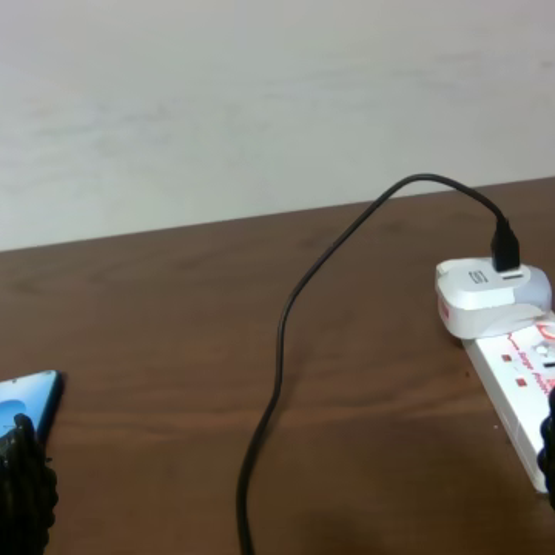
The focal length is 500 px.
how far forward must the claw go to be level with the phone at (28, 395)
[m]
0.23 metres
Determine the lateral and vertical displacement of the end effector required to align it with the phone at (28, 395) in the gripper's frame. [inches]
left: 8 inches; down: 7 inches
